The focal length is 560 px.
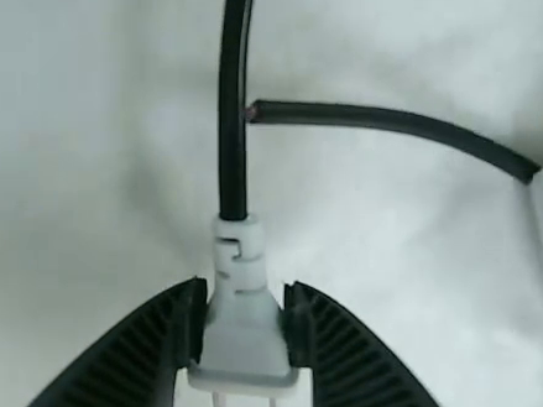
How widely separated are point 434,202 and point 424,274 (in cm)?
1.9

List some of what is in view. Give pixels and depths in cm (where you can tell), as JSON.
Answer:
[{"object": "black cord", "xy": [238, 82]}, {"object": "small white two-prong plug", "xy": [241, 348], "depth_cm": 11.6}]

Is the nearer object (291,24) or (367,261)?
(291,24)

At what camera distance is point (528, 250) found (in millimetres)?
134

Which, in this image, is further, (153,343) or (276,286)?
(276,286)

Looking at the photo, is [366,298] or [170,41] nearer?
[170,41]

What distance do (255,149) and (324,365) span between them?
0.050 metres

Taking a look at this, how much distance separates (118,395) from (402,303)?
7.7cm

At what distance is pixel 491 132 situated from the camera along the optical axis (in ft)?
0.404

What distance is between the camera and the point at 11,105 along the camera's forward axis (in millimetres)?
122

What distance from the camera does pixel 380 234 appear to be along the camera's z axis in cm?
13.3

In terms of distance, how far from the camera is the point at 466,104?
0.121m

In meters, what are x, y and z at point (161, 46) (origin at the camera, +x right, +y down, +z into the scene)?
(-0.023, -0.032, 0.117)

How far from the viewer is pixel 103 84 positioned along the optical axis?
12.0cm

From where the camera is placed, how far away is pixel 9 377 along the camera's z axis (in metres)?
0.151

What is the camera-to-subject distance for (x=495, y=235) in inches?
5.24

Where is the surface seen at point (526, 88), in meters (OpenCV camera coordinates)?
(0.054, -0.024, 0.119)

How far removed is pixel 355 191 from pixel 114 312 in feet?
0.225
